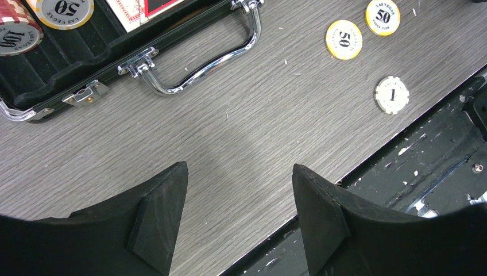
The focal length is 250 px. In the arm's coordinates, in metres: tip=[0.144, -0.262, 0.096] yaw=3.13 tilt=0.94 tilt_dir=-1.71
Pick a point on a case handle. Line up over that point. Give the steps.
Case handle: pixel (139, 69)
Where the gripper would land: (223, 164)
Offset right in the picture ≈ -0.069 m
Offset up in the picture ≈ 0.073 m
Picture right, in the arm's axes = (cos(yaw), sin(yaw)) = (cos(3.13), sin(3.13)) = (-1.000, 0.012)
Picture up, in the arm's axes = (-sin(yaw), cos(yaw)) = (-0.012, -1.000)
Move = offset right * picture right + offset up * picture up = -0.069 * (-1.000, 0.012) + 0.073 * (-0.012, -1.000) = (0.068, -0.074) m
Goal = tip + move = (0.144, -0.262) + (0.068, -0.074) = (0.212, -0.336) m
Distance to move = sqrt(0.068^2 + (-0.074)^2) = 0.100 m
Lined up to begin with (within 0.02 m)? 0.100 >= 0.02, so no
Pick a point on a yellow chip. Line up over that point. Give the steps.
Yellow chip: pixel (344, 34)
Where the gripper would land: (223, 164)
Offset right in the picture ≈ 0.121 m
Offset up in the picture ≈ 0.129 m
Picture right, in the arm's axes = (cos(yaw), sin(yaw)) = (cos(3.13), sin(3.13)) = (-1.000, 0.012)
Picture up, in the arm's axes = (-sin(yaw), cos(yaw)) = (-0.012, -1.000)
Move = offset right * picture right + offset up * picture up = 0.121 * (-1.000, 0.012) + 0.129 * (-0.012, -1.000) = (-0.123, -0.128) m
Goal = tip + move = (0.144, -0.262) + (-0.123, -0.128) = (0.021, -0.390) m
Distance to move = sqrt((-0.123)^2 + (-0.128)^2) = 0.178 m
Lined up to begin with (within 0.02 m)? 0.178 >= 0.02, so no
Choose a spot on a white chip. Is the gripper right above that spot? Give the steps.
White chip: pixel (391, 96)
Where the gripper would land: (223, 164)
Offset right in the picture ≈ 0.174 m
Offset up in the picture ≈ 0.069 m
Picture right, in the arm's axes = (cos(yaw), sin(yaw)) = (cos(3.13), sin(3.13)) = (-1.000, 0.012)
Picture up, in the arm's axes = (-sin(yaw), cos(yaw)) = (-0.012, -1.000)
Move = offset right * picture right + offset up * picture up = 0.174 * (-1.000, 0.012) + 0.069 * (-0.012, -1.000) = (-0.175, -0.067) m
Goal = tip + move = (0.144, -0.262) + (-0.175, -0.067) = (-0.031, -0.329) m
Distance to move = sqrt((-0.175)^2 + (-0.067)^2) = 0.187 m
Lined up (within 0.02 m)? 0.187 >= 0.02, so no
